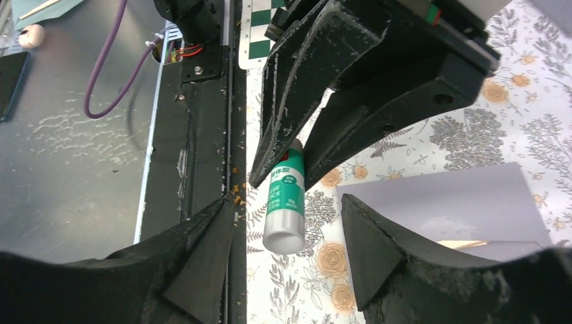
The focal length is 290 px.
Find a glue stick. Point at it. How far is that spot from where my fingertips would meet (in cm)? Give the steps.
Where the fingertips would meet: pixel (287, 201), depth ≈ 14.9 cm
Glue stick: pixel (284, 195), depth ≈ 14.3 cm
Ahead = object depth − fingertip depth = 14.3 − 14.9 = -0.6 cm
Right of the fingertips ≈ -0.1 cm
Down from the fingertips ≈ -0.4 cm
Straight-line distance = √(ahead² + right² + down²) = √((-0.6)² + (-0.1)² + (-0.4)²) = 0.7 cm
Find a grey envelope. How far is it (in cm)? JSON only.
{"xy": [458, 202], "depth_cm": 34.3}
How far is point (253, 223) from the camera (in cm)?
38.2
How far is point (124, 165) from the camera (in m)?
0.450
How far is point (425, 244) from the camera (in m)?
0.084
